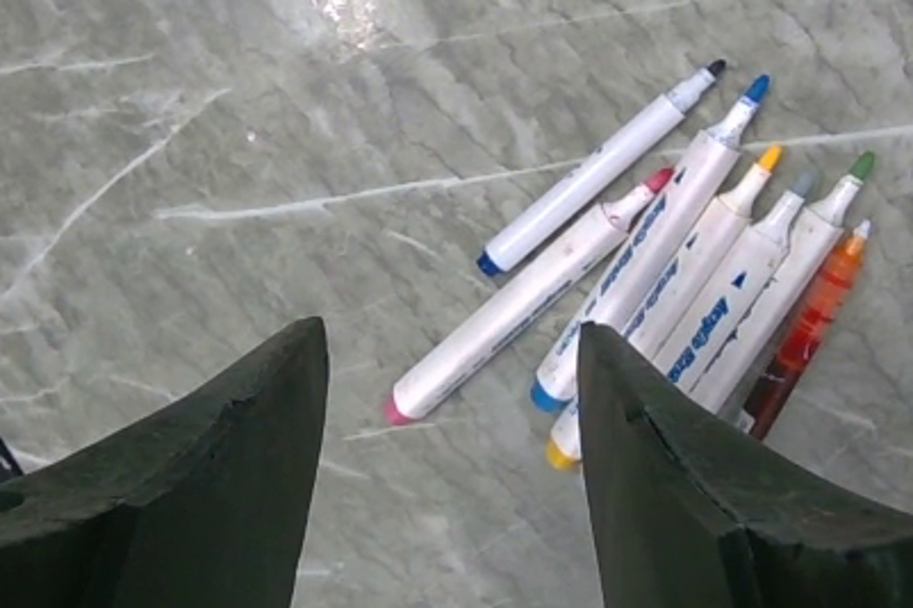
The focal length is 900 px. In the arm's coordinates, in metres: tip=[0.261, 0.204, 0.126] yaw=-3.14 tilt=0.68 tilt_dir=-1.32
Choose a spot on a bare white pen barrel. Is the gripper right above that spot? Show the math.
Bare white pen barrel: at (668, 110)
Spot straight below the gripper: (539, 217)
Offset right in the picture ≈ 0.034 m
Offset up in the picture ≈ 0.030 m
Picture right, in the arm's axes = (cos(yaw), sin(yaw)) = (cos(-3.14), sin(-3.14)) = (-1.000, -0.002)
Picture up, in the arm's axes = (-sin(yaw), cos(yaw)) = (0.002, -1.000)
Move = offset right × picture right + offset up × picture up = 0.034 × (-1.000, -0.002) + 0.030 × (0.002, -1.000) = (-0.034, -0.030) m
New position = tip + move = (0.261, 0.204) + (-0.034, -0.030) = (0.227, 0.174) m
Length of the move = √((-0.034)² + (-0.030)²) = 0.045 m
Lined up (within 0.02 m)? 0.045 ≥ 0.02, so no
